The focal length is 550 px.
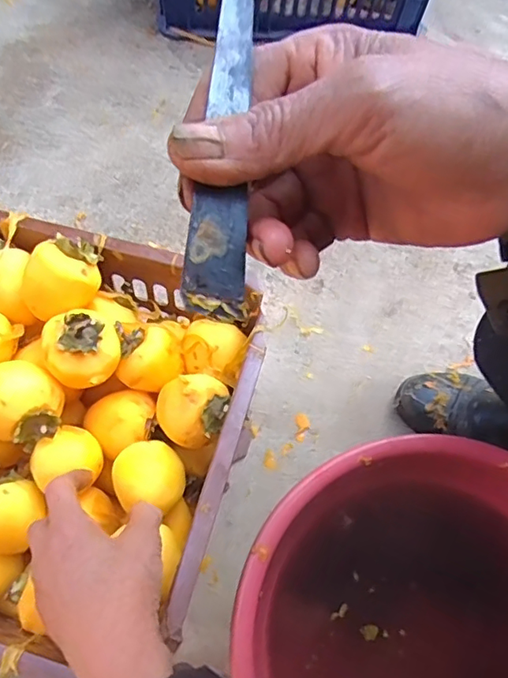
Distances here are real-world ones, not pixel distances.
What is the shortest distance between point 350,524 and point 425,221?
0.383m

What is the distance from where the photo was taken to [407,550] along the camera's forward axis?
0.518m

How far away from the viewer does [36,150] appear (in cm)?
87.3

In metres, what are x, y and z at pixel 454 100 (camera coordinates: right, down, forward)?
(0.060, -0.071, 0.174)

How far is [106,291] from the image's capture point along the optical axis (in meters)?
0.511

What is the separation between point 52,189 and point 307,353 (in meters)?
0.452

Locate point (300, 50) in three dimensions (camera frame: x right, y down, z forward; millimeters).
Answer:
(16, -98, 198)

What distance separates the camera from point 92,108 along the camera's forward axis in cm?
93.9

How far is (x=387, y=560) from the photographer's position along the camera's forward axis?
0.515m

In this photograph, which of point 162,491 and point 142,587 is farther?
point 162,491

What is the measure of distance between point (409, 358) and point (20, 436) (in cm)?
48.5

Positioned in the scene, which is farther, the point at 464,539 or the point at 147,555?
the point at 464,539

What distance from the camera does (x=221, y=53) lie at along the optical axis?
7.87 inches

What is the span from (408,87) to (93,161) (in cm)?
78.7

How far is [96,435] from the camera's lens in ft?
1.548

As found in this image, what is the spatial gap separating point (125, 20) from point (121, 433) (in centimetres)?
93.6

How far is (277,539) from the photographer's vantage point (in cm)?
45.2

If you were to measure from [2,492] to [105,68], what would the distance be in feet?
2.703

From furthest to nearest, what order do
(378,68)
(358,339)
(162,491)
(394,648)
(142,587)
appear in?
(358,339) → (394,648) → (162,491) → (142,587) → (378,68)

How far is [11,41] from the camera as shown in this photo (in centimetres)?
102.1

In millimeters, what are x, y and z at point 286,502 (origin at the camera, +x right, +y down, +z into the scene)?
(28, 140, 467)

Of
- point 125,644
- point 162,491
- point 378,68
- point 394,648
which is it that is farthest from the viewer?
point 394,648
